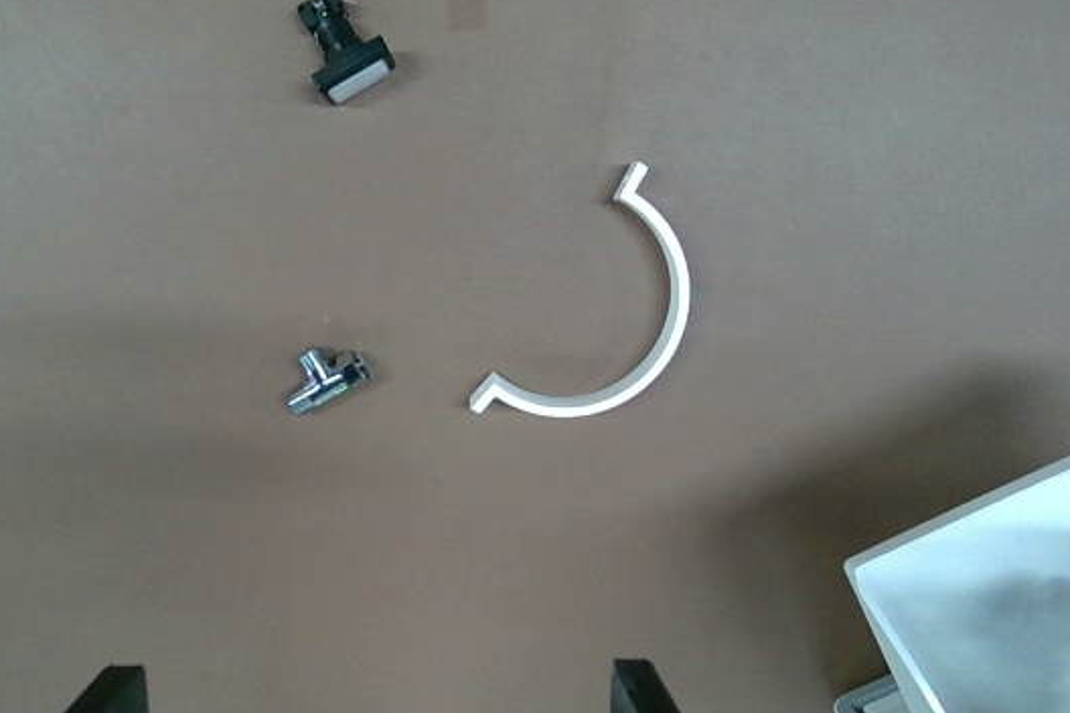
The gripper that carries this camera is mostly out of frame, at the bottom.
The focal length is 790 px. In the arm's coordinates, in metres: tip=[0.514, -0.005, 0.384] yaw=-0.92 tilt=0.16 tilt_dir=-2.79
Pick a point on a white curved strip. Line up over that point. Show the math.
White curved strip: at (497, 389)
Spot straight below the gripper: (444, 341)
Offset right in the image ≈ 0.035 m
Offset up in the image ≈ -0.029 m
Image right, in the arm's axes = (cos(yaw), sin(yaw)) = (cos(-0.92), sin(-0.92)) = (0.606, -0.796)
Image up, in the arm's axes = (-sin(yaw), cos(yaw)) = (0.796, 0.606)
Move = offset right × image right + offset up × image up = 0.035 × (0.606, -0.796) + (-0.029) × (0.796, 0.606) = (-0.002, -0.045) m
New position = tip + move = (0.514, -0.005) + (-0.002, -0.045) = (0.512, -0.050) m
Length of the move = √((-0.002)² + (-0.045)²) = 0.045 m
Lined up to begin with (within 0.02 m)? 0.045 ≥ 0.02, so no
